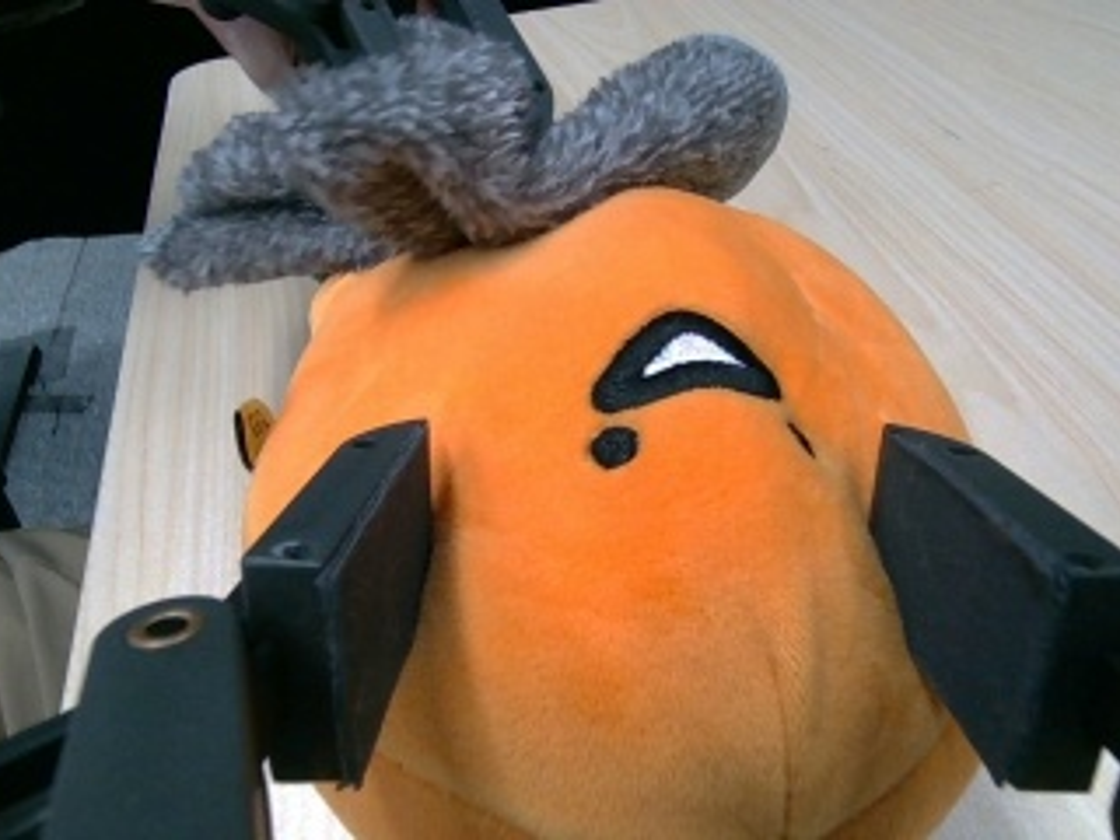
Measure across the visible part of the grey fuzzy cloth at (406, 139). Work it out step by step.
Physical span ≈ 12.8 cm
Opposite edges: (183, 178), (783, 74)
Apparent span = √((783 - 183)² + (178 - 74)²) = 609 px
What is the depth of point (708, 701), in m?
0.077
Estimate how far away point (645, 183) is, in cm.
14.3
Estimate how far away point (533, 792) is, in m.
0.077
